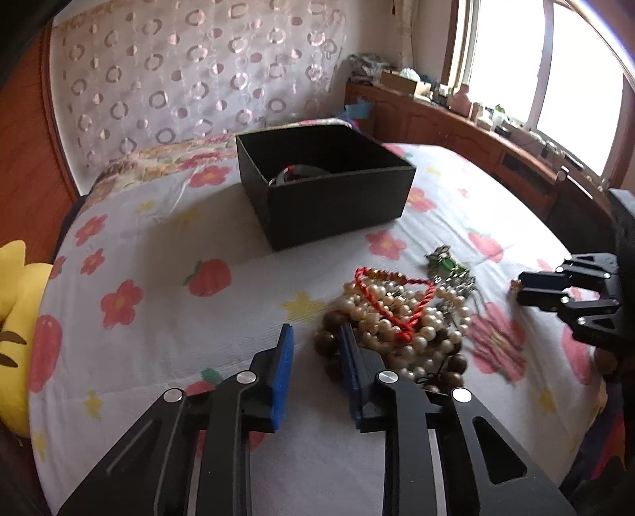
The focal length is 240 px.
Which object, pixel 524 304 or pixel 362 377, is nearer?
pixel 362 377

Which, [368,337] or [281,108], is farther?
[281,108]

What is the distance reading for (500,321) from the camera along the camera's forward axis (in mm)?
155

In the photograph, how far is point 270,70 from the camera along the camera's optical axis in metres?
1.427

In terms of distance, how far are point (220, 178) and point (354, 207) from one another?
17.8 centimetres

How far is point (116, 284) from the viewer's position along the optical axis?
0.154m

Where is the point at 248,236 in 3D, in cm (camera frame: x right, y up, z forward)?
(-5.7, 2.8, 19.8)

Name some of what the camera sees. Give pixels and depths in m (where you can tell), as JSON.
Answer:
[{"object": "cluttered wooden cabinet", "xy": [476, 130], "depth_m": 0.994}, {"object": "brown wooden bead bracelet", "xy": [325, 341]}, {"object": "black box", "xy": [325, 190], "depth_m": 0.163}, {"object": "yellow plush toy", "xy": [16, 318]}]

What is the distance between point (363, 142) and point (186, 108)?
6.201 feet

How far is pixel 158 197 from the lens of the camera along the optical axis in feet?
0.778

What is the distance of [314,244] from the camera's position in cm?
19.6

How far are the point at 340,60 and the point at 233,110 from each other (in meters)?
1.034

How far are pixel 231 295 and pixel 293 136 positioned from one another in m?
0.184

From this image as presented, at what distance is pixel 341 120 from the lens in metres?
1.250

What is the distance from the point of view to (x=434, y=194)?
0.274 m

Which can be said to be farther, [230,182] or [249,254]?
[230,182]

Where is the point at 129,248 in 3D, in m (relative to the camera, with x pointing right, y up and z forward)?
(-0.178, 0.020, 0.182)

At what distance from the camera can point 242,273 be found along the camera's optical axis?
0.564 ft
